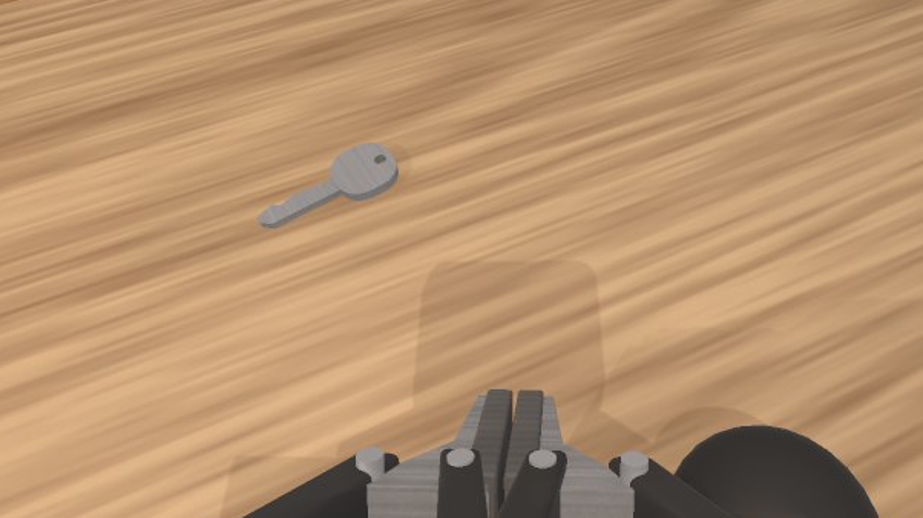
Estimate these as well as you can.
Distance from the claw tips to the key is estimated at 4.3 inches.
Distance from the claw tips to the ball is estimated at 2.1 inches.
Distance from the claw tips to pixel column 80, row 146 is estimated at 7.7 inches.
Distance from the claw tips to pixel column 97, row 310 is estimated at 5.4 inches.
